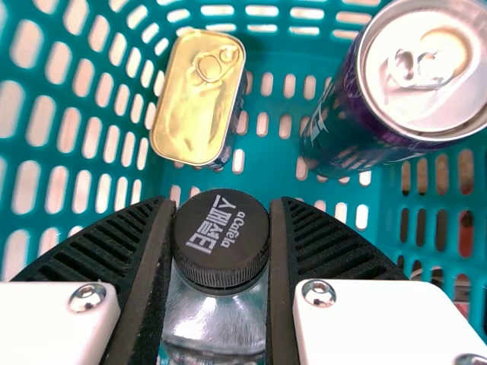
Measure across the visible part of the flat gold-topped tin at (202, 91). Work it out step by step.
Physical span ≈ 10.3 cm
Opposite edges: (184, 164), (218, 32)
Span in the image = √((218 - 184)² + (164 - 32)²) = 136 px
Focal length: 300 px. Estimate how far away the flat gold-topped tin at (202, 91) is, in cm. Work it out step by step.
Distance from the camera = focal length × physical span / span in the image = 300 × 10.3 / 136 = 22.7 cm
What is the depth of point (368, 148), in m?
0.128
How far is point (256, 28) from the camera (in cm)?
24.0
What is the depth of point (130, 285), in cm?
7.6
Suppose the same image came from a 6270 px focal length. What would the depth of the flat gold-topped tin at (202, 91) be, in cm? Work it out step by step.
Distance from the camera = focal length × physical span / span in the image = 6270 × 10.3 / 136 = 474.9 cm
